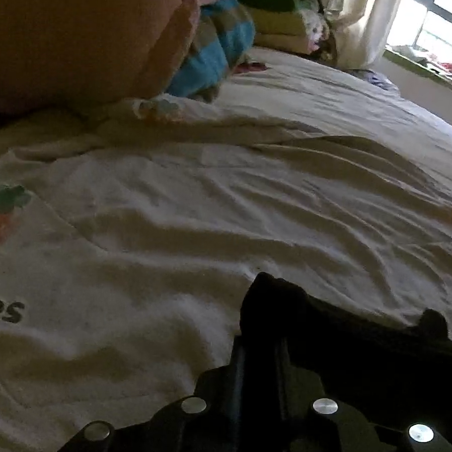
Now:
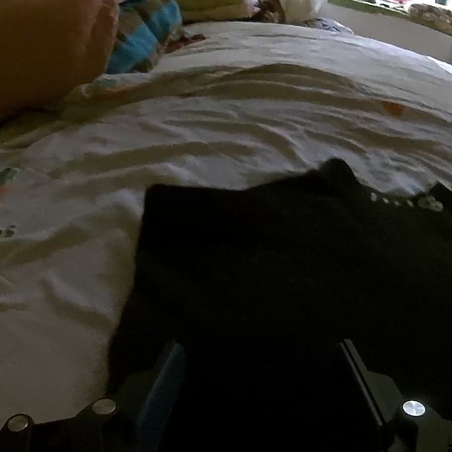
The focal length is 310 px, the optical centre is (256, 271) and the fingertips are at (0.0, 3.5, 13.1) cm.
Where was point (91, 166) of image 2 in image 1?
[135, 234]
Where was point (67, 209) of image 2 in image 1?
[99, 304]
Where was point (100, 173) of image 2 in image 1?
[148, 254]
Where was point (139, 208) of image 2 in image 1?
[207, 338]
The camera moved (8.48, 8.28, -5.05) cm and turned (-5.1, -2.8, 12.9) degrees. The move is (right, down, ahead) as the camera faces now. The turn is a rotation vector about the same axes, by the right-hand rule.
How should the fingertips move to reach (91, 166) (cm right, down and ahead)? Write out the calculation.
Match in image 1: (135, 234)
Lens distortion: too large to triangulate
Depth: about 27.9 cm
Right of the camera: about -17.3 cm
Down from the camera: about -11.0 cm
Offset = (right, down, depth) - fingertips = (-17.3, -11.0, 27.9) - (0.0, 3.5, 13.1) = (-17.3, -14.5, 14.8) cm
Would closing now pinch that exact spot? no
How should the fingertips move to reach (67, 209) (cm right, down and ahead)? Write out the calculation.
Match in image 1: (99, 304)
Lens distortion: too large to triangulate
Depth: about 23.9 cm
Right of the camera: about -17.1 cm
Down from the camera: about -5.6 cm
Offset = (right, down, depth) - fingertips = (-17.1, -5.6, 23.9) - (0.0, 3.5, 13.1) = (-17.1, -9.1, 10.8) cm
Would closing now pinch that exact spot? no
